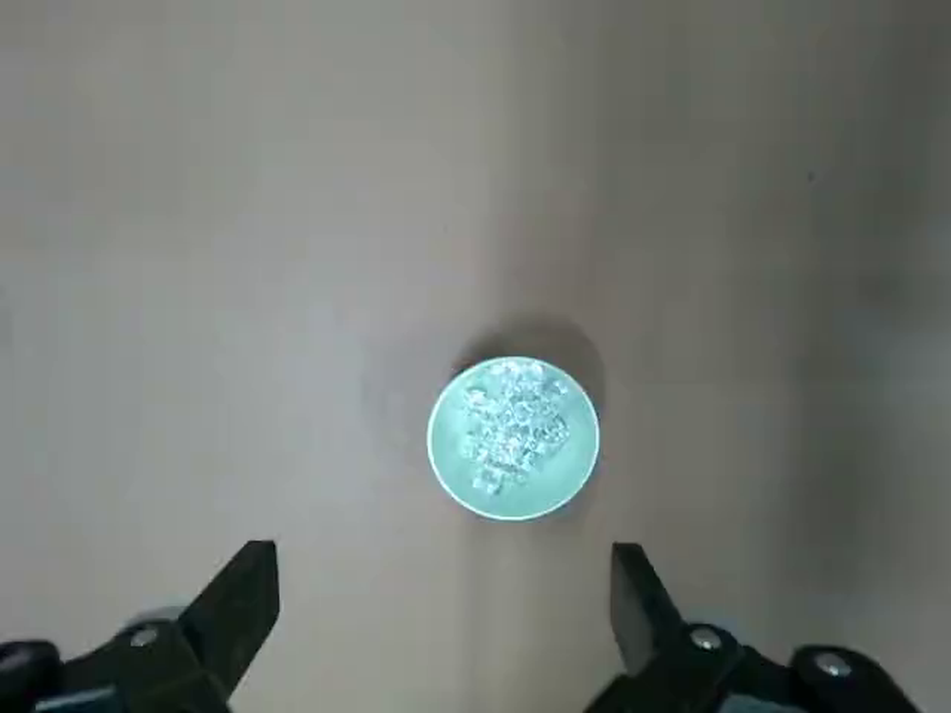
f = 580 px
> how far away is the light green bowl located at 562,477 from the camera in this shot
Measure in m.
About 0.479 metres from the camera.
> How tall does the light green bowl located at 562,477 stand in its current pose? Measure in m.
I'd say 0.041 metres.
